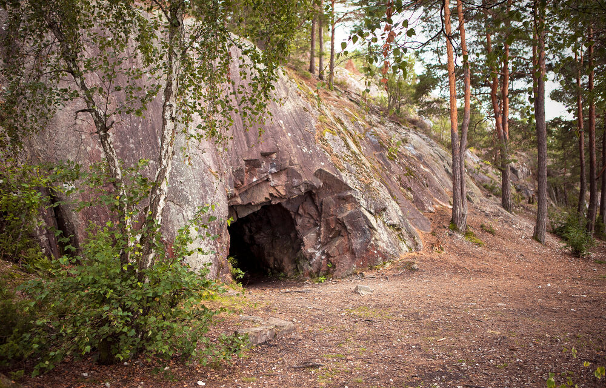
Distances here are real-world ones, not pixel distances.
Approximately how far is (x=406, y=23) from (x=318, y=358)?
13.9 feet

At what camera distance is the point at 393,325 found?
651 cm

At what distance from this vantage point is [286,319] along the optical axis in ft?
22.1

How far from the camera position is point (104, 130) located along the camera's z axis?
15.1 feet

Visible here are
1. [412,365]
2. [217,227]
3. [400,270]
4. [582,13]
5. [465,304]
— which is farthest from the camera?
[400,270]

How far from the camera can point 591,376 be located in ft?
12.9

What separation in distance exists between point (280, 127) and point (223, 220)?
12.7 ft

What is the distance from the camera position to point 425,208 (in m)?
15.2

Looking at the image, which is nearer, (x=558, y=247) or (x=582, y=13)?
(x=582, y=13)

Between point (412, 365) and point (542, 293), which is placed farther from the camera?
point (542, 293)

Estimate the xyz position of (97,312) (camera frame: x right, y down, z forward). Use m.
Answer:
(-1.97, 1.14, 3.59)

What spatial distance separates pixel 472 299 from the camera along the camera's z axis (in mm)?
8102

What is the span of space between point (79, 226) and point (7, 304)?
371 cm

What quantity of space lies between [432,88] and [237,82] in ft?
35.8

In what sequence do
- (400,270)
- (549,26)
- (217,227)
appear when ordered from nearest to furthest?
(549,26) < (217,227) < (400,270)

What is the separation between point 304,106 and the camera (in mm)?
13555

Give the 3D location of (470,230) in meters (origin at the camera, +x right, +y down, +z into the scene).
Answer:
(6.60, 1.42, 14.71)

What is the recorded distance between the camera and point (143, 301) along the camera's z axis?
3791mm

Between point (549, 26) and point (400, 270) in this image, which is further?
point (400, 270)

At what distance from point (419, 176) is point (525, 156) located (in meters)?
19.7

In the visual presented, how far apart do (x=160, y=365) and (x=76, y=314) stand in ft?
3.69

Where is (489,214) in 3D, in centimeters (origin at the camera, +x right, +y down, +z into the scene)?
(848, 95, 1698)

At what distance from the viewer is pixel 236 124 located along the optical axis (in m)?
11.2
